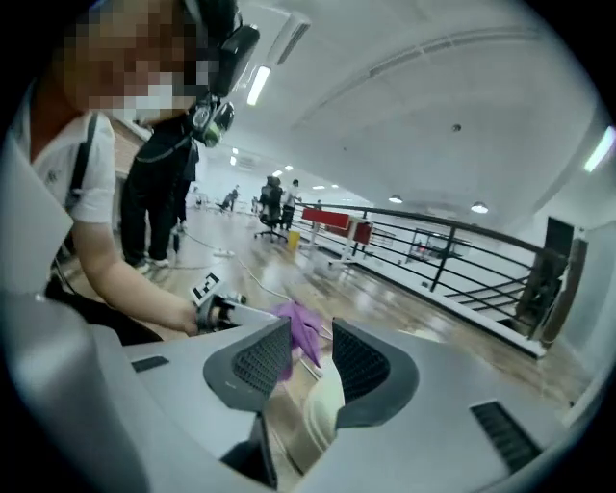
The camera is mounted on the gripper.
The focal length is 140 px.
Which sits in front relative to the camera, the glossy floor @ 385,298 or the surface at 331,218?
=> The glossy floor @ 385,298
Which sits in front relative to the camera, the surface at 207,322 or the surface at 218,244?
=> The surface at 207,322
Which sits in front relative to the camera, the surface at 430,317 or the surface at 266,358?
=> The surface at 266,358
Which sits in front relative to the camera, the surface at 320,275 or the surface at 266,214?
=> The surface at 320,275
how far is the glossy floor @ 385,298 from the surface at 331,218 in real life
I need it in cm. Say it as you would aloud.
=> One hundred twenty-six centimetres
